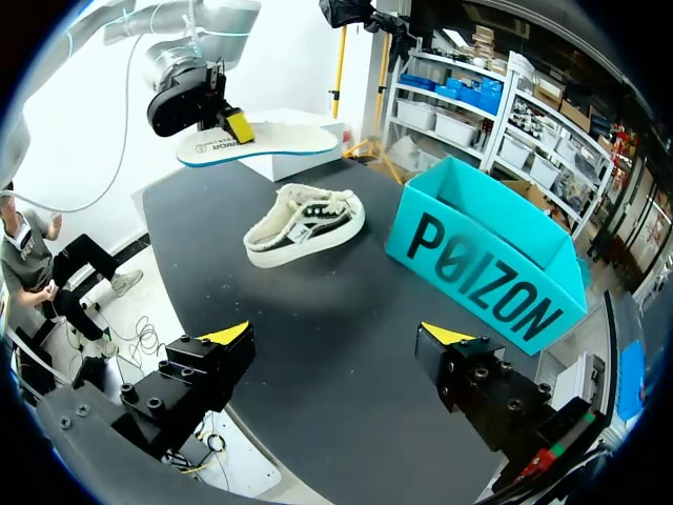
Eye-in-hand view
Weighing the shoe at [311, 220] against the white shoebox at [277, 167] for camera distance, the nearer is the shoe.
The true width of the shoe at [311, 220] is 13.8 cm.
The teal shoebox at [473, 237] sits 28.9 cm from the camera.
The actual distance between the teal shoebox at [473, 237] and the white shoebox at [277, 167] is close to 52.7 cm.
